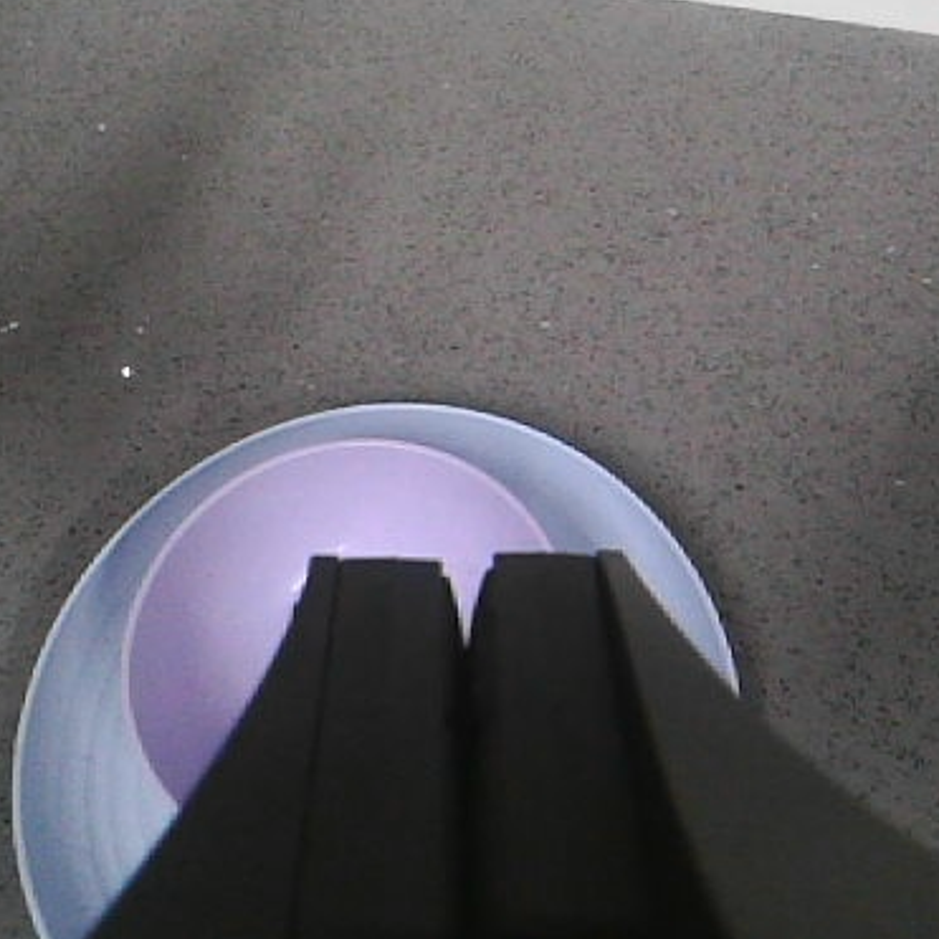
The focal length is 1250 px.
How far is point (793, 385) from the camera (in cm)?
48.5
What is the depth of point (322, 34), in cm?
62.9
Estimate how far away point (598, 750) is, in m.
0.09
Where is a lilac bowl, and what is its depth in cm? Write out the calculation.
Location: (221, 588)
Opposite edges: (126, 691), (476, 468)
Span in pixels = √((476 − 126)² + (691 − 468)²) = 415 px
True span ≈ 12.3 cm
Depth = focal length × true span / span in pixels = 1250 × 12.3 / 415 = 37.0 cm
